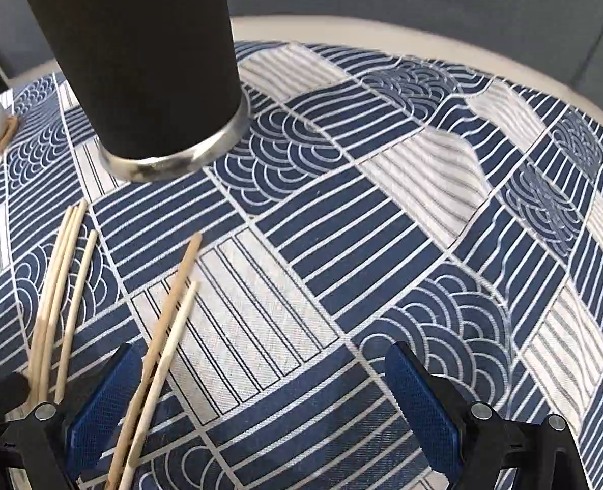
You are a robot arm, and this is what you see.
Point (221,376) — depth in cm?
About 12.3 cm.
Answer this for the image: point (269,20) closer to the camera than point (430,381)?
No.
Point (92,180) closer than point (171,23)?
No.
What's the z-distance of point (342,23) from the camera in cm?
About 29.5 cm.
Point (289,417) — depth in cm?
About 11.6 cm.
